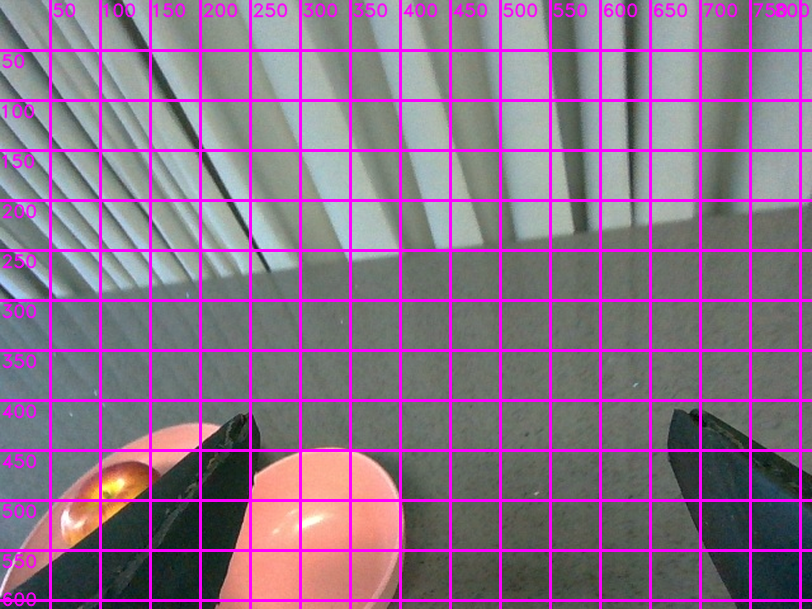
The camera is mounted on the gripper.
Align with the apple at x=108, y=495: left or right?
left
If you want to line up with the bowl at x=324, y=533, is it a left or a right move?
left
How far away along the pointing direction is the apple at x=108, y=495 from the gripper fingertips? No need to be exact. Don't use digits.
seventeen centimetres
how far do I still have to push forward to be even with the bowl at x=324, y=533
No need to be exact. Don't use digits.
fifteen centimetres
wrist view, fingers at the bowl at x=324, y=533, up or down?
down
